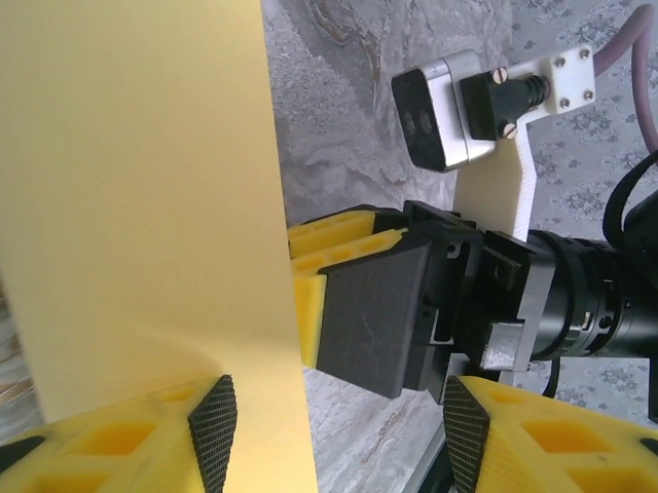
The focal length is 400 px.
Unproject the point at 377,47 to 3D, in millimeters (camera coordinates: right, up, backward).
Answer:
(28, 129, -260)

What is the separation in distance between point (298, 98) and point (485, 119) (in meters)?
0.099

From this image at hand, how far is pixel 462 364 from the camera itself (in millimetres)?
151

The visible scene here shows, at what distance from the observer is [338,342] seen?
0.453 feet

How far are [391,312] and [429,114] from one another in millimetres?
73

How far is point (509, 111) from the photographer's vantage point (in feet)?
0.448

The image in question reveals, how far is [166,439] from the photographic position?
0.205 feet

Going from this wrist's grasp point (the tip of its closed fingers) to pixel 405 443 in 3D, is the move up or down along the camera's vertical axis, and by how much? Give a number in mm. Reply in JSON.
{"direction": "down", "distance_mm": 137}

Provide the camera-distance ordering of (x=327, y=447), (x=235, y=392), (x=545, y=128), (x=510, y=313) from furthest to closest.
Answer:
(x=545, y=128), (x=327, y=447), (x=510, y=313), (x=235, y=392)

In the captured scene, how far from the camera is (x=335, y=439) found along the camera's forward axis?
0.844 ft

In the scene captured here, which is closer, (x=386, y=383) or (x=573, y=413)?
(x=573, y=413)

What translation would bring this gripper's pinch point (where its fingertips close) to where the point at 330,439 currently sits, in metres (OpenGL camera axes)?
(-0.004, -0.086, -0.160)

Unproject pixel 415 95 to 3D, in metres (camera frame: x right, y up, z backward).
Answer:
(0.030, 0.057, -0.149)

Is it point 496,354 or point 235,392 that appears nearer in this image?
point 235,392

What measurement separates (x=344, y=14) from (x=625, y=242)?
0.184m

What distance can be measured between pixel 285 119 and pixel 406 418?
27.6 centimetres

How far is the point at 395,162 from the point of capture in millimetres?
292

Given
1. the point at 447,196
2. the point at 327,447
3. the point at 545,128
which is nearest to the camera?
the point at 327,447

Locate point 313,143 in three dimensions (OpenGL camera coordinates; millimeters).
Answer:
(-11, 55, -214)

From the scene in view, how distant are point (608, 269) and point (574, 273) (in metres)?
0.020

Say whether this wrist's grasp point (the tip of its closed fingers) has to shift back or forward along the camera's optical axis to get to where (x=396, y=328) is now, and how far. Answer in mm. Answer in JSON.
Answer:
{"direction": "forward", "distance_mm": 47}

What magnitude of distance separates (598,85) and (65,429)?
68.0 centimetres

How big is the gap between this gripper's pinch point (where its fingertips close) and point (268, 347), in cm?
2.3

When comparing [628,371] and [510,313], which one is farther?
[628,371]

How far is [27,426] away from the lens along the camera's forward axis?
0.382 feet

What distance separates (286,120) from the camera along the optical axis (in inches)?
7.69

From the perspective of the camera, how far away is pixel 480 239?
14.4cm
